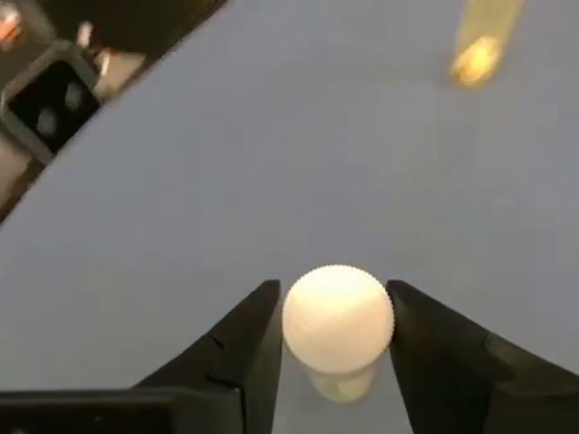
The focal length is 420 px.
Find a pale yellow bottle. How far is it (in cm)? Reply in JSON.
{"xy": [484, 53], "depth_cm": 21.2}
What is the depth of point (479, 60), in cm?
21.5
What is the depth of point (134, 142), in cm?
22.6
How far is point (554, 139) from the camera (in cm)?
20.6
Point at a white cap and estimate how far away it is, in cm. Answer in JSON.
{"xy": [337, 319], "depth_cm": 9.4}
